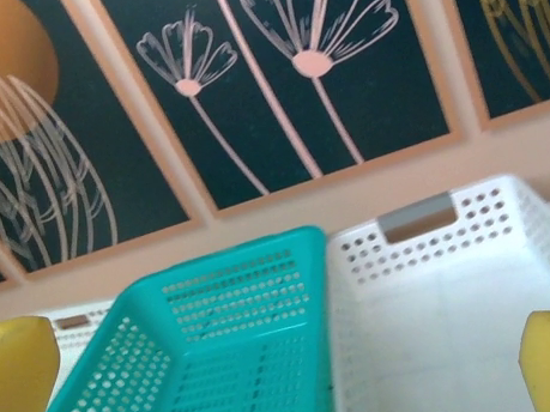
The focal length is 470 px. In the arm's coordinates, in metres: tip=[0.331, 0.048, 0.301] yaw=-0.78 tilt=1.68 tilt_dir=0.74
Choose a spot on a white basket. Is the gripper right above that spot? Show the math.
White basket: at (430, 308)
Where the gripper would land: below the image
Gap right in the image ≈ 0.038 m
Gap up in the image ≈ 0.318 m
Image right, in the arm's axes = (cos(yaw), sin(yaw)) = (cos(-0.78), sin(-0.78)) = (0.711, -0.703)
Image up, in the arm's axes = (-sin(yaw), cos(yaw)) = (0.703, 0.711)
Move = gap right × image right + gap up × image up = 0.038 × (0.711, -0.703) + 0.318 × (0.703, 0.711) = (0.251, 0.199) m
New position = tip + move = (0.331, 0.048) + (0.251, 0.199) = (0.582, 0.247) m
Distance to move = √(0.251² + 0.199²) = 0.320 m
Lined up (within 0.02 m)? 0.320 ≥ 0.02, so no
